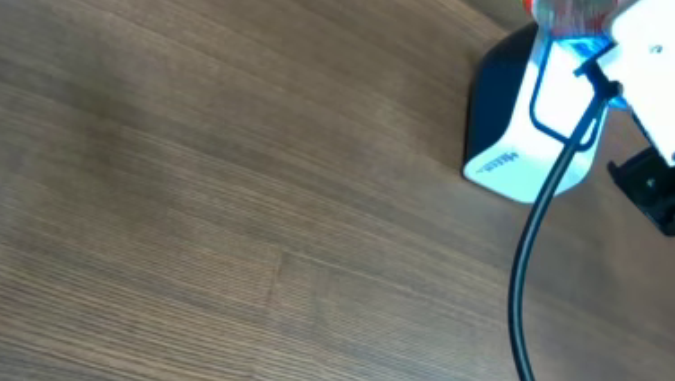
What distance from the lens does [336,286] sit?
1.263 ft

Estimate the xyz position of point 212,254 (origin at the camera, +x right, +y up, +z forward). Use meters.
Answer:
(-0.075, -0.038, 0.344)

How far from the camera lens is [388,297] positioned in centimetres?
40.6

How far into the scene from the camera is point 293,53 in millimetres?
418

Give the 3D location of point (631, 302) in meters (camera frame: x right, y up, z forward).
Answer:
(0.268, -0.104, 0.554)

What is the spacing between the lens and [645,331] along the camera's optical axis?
0.554 m

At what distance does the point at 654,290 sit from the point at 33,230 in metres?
0.547

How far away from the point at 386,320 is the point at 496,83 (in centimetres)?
20.4

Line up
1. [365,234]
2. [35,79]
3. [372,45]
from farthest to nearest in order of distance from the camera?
1. [372,45]
2. [365,234]
3. [35,79]

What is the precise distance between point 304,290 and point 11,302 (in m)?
0.171

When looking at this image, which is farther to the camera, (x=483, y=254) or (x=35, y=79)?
(x=483, y=254)

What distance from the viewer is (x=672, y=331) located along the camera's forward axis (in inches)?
22.69

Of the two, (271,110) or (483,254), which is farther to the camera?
(483,254)

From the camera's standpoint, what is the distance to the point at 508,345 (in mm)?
456

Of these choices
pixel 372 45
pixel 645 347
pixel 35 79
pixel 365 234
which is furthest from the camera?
pixel 645 347

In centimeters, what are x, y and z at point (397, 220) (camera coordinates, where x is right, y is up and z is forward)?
(4.3, -2.2, 42.9)

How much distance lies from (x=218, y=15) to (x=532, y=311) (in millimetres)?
332

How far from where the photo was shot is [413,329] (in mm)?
410

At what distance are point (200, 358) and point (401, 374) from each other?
0.144 m

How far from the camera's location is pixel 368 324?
0.391 metres

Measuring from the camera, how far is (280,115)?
39.8cm

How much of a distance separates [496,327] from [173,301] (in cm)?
25.5

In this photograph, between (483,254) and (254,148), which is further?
(483,254)
